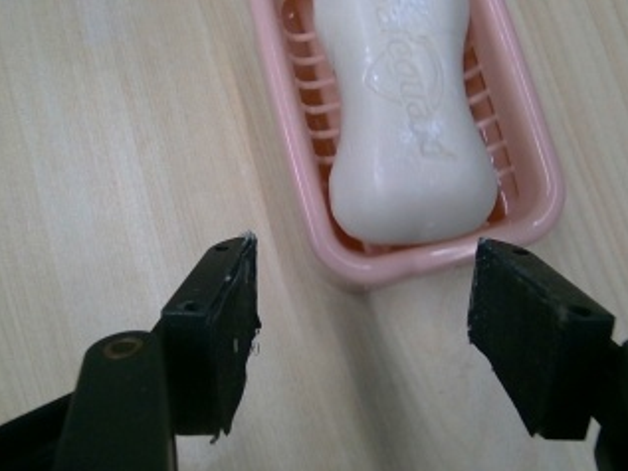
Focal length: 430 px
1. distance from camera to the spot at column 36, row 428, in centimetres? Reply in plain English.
The z-distance from the camera to the spot at column 36, row 428 is 6.2 cm.
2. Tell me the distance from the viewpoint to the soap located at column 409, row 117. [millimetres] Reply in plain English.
Looking through the camera, the soap located at column 409, row 117 is about 122 mm away.
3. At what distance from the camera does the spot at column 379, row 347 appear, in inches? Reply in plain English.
The depth of the spot at column 379, row 347 is 6.3 in.
